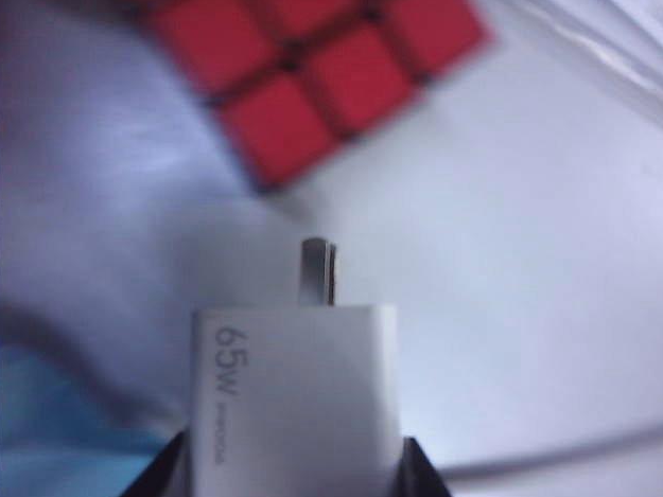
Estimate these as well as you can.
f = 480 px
I'd like to know which is nearer the camera: the spot at (254, 365) or the spot at (10, 138).
(1) the spot at (254, 365)
(2) the spot at (10, 138)
-> 1
I need to know: is the spot at (328, 191) over 9 inches from the camera?
(1) Yes
(2) No
-> 2
I need to know if the spot at (424, 289) is closer than 3 inches to the camera.
(1) No
(2) Yes
-> 1
